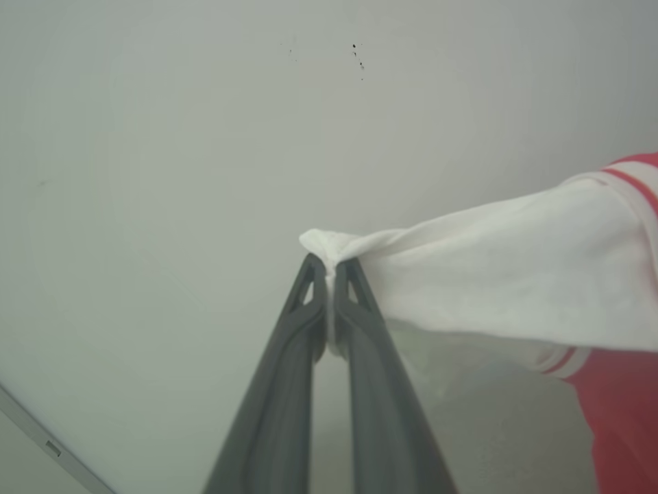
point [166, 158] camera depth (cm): 50
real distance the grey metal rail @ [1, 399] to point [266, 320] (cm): 48
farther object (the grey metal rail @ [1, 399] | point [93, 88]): grey metal rail @ [1, 399]
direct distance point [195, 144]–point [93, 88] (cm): 15
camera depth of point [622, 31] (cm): 46
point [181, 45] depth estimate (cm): 45
